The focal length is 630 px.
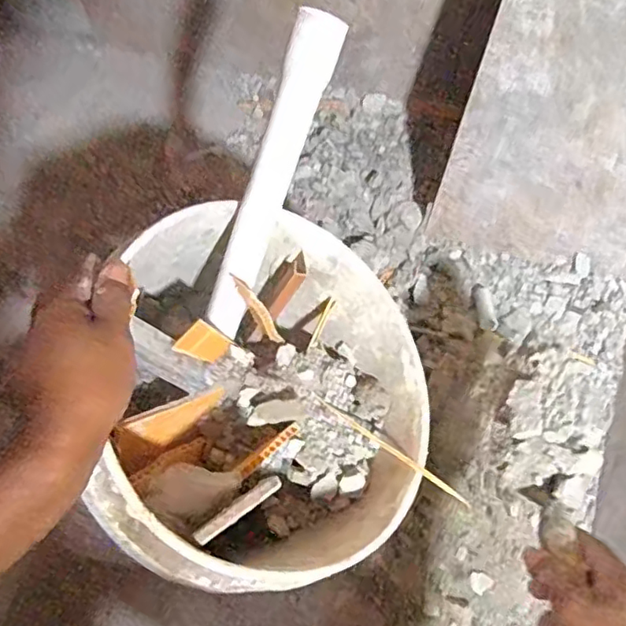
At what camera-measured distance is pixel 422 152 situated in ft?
3.242

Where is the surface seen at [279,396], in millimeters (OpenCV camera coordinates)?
(-29, 73, 543)

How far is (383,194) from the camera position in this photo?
0.943 metres

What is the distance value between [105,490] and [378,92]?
0.794 meters

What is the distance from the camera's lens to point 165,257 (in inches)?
21.55

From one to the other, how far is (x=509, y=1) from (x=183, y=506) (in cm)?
59.2

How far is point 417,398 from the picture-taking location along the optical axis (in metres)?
0.562

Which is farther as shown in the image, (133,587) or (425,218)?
(425,218)

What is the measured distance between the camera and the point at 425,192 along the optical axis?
0.971 m

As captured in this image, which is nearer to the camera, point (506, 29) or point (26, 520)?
point (26, 520)

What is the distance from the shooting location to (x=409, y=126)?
100.3 cm

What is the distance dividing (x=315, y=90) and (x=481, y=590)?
0.595m

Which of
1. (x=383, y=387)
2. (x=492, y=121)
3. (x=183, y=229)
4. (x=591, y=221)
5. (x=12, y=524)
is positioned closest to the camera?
(x=12, y=524)

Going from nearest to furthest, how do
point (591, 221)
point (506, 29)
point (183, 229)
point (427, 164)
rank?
point (183, 229) < point (506, 29) < point (591, 221) < point (427, 164)

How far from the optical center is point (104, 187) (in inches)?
39.05

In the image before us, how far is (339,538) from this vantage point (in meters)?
0.509

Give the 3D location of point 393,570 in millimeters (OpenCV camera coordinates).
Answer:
(92, 296, 720)

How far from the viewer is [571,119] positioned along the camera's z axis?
738 mm

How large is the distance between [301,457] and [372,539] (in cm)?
10.6

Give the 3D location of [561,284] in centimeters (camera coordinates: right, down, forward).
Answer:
(35.1, -4.0, 89.2)

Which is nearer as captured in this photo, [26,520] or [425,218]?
[26,520]

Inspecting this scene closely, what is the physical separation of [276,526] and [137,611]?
0.269 meters

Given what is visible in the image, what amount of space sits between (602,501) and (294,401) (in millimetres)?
459
